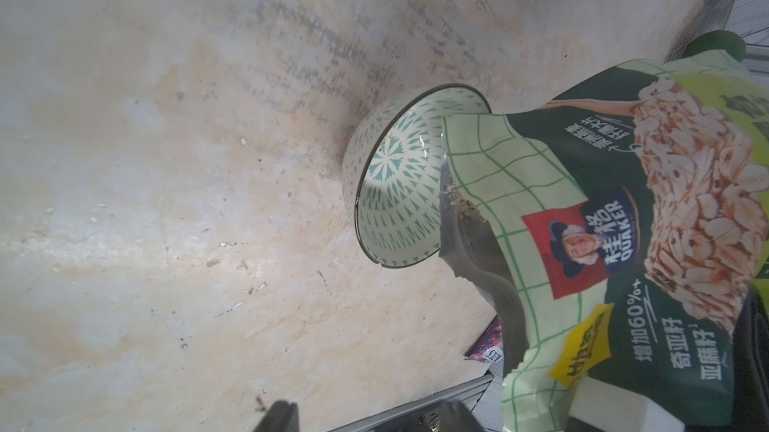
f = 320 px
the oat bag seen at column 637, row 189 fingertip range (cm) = 15
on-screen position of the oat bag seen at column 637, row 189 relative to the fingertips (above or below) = above
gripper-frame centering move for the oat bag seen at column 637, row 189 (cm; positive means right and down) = (12, -4)
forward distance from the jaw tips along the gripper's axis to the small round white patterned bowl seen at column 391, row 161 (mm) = 175
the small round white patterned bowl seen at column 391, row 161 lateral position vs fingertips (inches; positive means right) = 1
